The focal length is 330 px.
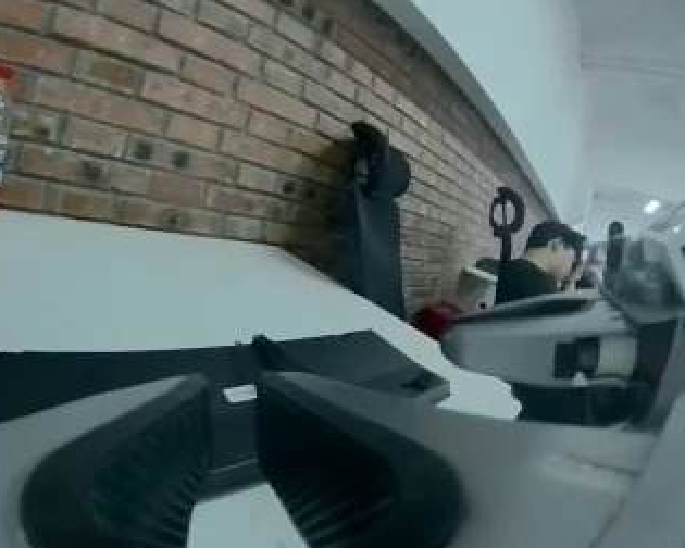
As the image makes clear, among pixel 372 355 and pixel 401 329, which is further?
pixel 401 329

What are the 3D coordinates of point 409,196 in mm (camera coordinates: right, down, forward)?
(248, -269, 1206)

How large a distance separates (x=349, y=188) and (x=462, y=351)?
486 mm

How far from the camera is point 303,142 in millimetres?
749

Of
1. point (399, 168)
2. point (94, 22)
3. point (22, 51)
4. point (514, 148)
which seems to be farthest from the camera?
point (514, 148)

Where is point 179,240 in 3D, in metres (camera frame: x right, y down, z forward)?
(-0.301, -0.058, 0.562)

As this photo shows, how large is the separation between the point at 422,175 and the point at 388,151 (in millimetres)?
601

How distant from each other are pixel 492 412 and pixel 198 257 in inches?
18.89

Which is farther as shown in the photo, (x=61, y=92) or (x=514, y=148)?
(x=514, y=148)

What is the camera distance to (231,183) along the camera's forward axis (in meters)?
0.645

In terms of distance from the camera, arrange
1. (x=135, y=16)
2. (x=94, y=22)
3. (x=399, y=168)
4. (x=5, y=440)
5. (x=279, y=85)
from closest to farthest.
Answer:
(x=5, y=440) < (x=94, y=22) < (x=135, y=16) < (x=279, y=85) < (x=399, y=168)

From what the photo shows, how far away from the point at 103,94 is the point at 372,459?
1.947ft

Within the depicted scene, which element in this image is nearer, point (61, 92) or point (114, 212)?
point (61, 92)

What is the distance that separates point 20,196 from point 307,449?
576 mm

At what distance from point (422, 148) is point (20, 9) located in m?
1.202

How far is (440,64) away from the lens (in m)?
0.986

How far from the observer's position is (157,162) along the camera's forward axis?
1.659ft

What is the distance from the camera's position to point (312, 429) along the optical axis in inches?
3.52

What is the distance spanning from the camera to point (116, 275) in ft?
1.109

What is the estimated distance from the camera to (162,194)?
0.538 m

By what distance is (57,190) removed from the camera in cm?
38.9

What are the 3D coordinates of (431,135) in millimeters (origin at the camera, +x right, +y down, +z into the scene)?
(346, -487, 1185)

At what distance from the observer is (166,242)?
20.49 inches
